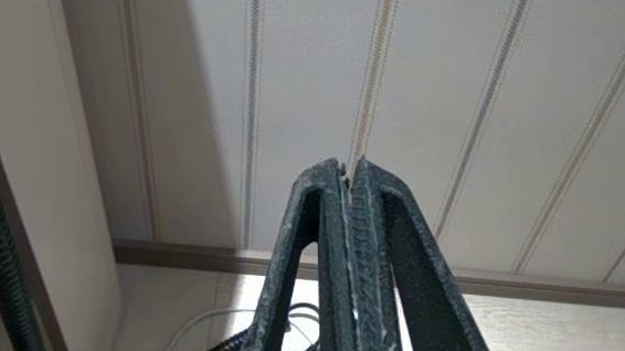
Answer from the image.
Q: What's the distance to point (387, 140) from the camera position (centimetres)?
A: Approximately 80.6cm
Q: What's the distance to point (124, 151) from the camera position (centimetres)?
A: Approximately 86.7cm
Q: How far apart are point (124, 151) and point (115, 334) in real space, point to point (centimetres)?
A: Approximately 25.9cm
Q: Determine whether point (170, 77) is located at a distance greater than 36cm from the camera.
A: Yes
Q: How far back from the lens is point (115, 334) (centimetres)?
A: Approximately 93.9cm
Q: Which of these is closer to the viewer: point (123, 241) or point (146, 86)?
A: Point (146, 86)
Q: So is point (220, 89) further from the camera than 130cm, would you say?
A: No
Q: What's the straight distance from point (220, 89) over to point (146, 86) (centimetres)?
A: Approximately 8.3cm
